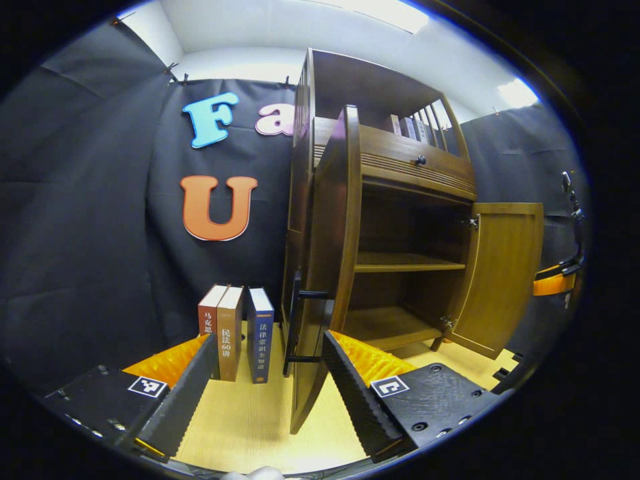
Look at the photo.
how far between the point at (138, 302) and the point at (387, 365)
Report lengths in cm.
77.5 centimetres

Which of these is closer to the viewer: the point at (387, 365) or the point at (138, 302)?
The point at (387, 365)

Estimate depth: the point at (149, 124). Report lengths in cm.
45.7 centimetres

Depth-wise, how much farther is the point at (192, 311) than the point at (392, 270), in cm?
27.0 centimetres

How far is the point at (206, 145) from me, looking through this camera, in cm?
68.6 centimetres

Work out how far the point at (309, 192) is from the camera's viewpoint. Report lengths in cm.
40.0 centimetres

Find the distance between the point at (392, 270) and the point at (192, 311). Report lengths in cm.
79.1 centimetres

